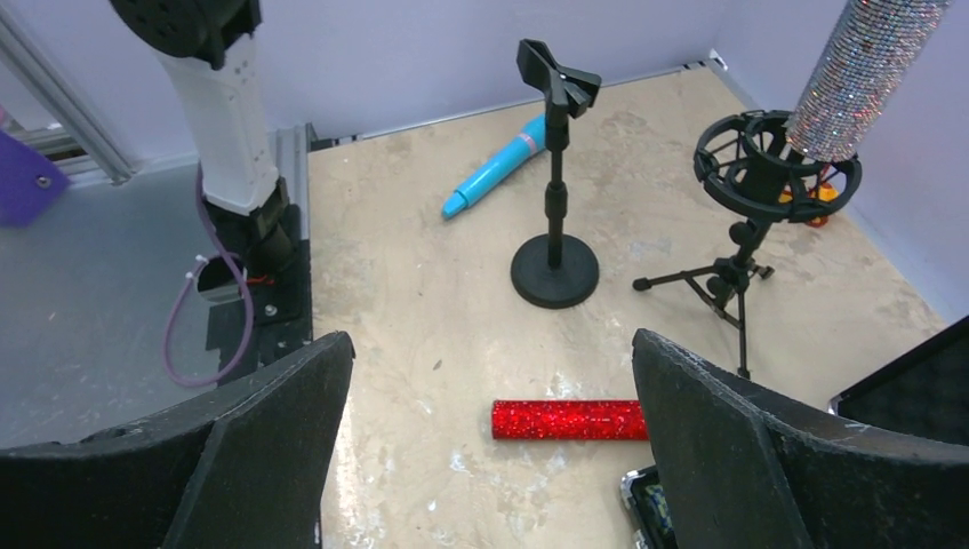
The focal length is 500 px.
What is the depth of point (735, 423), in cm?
9.1
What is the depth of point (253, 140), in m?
0.469
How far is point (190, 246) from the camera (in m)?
0.694
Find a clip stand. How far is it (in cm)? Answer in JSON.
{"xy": [553, 263], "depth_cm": 60.5}
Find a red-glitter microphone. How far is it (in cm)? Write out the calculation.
Position in the image: (526, 420)
Edges: (569, 400), (569, 439)
Span in pixels = 439 - 400 = 39 px
Actual span ~ 3.7 cm
Distance = focal length * actual span / span in pixels = 500 * 3.7 / 39 = 47.4 cm
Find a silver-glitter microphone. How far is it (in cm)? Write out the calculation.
Position in the image: (886, 28)
Edges: (827, 45), (894, 88)
Span in pixels = sqrt((894 - 827)**2 + (88 - 45)**2) = 80 px
Actual span ~ 4.0 cm
Distance = focal length * actual span / span in pixels = 500 * 4.0 / 80 = 25.0 cm
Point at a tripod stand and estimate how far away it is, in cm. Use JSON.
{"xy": [745, 182], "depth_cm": 31.9}
